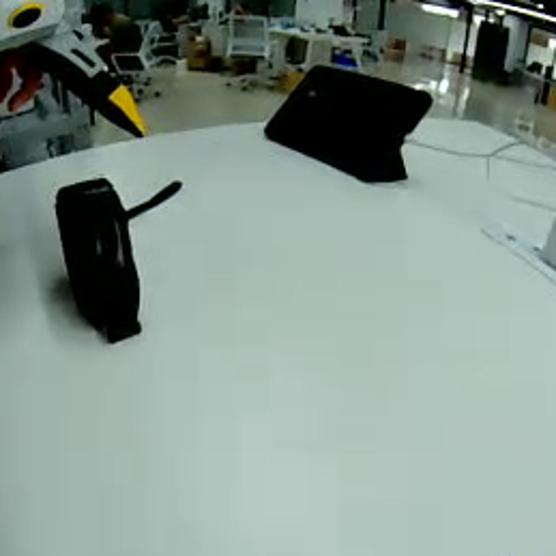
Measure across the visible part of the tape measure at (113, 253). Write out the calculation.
True size ≈ 9.8 cm
Edges: (109, 340), (117, 194)
Size in the image = √((117 − 109)² + (340 − 194)²) = 146 px
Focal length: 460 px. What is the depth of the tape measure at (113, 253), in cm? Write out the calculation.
Distance = focal length × true size ÷ size in the image = 460 × 9.8 ÷ 146 = 30.9 cm
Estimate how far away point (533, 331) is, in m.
0.309
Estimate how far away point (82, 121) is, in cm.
103.2
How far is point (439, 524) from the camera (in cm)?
19.9
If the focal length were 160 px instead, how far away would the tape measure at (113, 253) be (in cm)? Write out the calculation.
Distance = focal length × true size ÷ size in the image = 160 × 9.8 ÷ 146 = 10.7 cm
